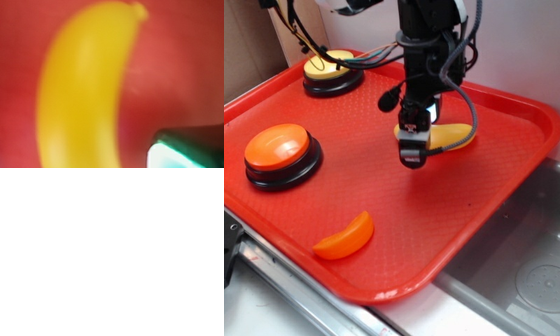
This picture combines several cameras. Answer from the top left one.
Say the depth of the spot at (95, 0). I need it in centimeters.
8.7 centimeters
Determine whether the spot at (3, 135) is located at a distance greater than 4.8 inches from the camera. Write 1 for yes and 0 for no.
0
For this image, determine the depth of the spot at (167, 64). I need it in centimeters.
9.3 centimeters
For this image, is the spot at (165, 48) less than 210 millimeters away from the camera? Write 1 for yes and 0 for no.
1
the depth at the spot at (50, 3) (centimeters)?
8.3 centimeters
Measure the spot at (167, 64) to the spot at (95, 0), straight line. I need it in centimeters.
4.2 centimeters
